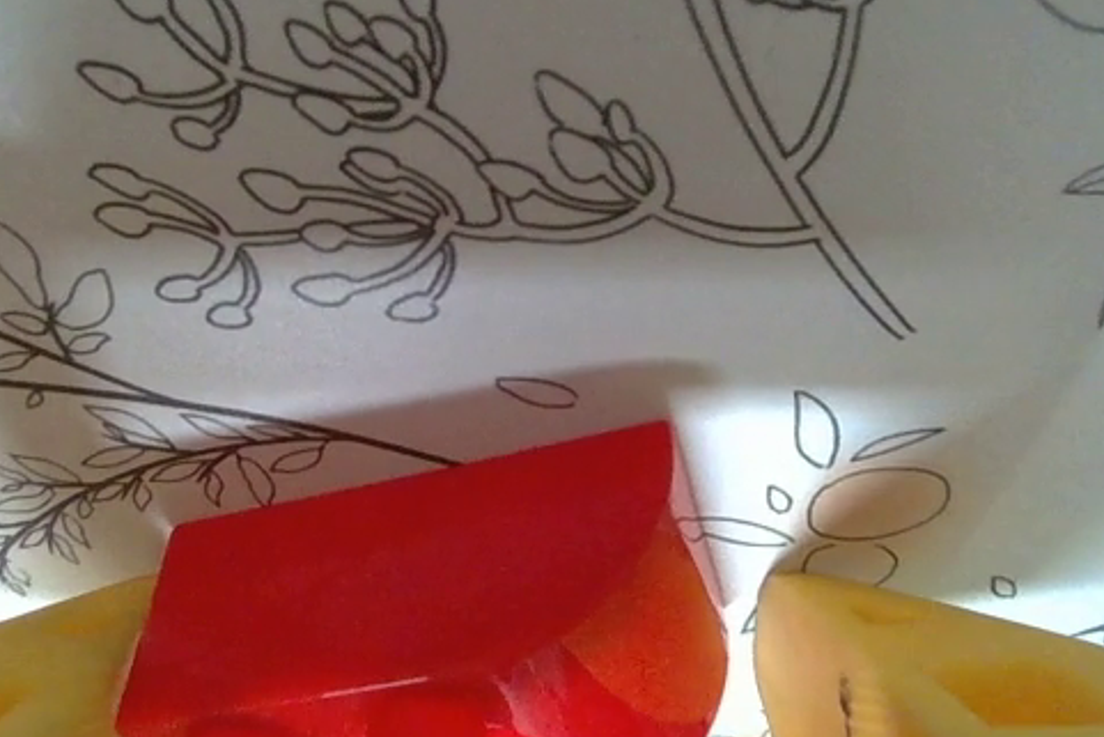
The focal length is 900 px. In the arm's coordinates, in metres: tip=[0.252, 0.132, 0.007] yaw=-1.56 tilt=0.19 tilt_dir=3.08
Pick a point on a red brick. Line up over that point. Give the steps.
Red brick: pixel (421, 582)
Spot straight below the gripper: (481, 611)
Error right in the picture ≈ -0.005 m
Error up in the picture ≈ 0.021 m
Picture right, in the arm's axes = (cos(yaw), sin(yaw)) = (cos(-1.56), sin(-1.56)) = (0.011, -1.000)
Picture up, in the arm's axes = (-sin(yaw), cos(yaw)) = (1.000, 0.011)
Move = error right × picture right + error up × picture up = -0.005 × (0.011, -1.000) + 0.021 × (1.000, 0.011) = (0.021, 0.005) m
New position = tip + move = (0.252, 0.132) + (0.021, 0.005) = (0.273, 0.137) m
Distance to move = √(0.021² + 0.005²) = 0.022 m
Lined up before the move (within 0.02 m)? 0.022 ≥ 0.02, so no
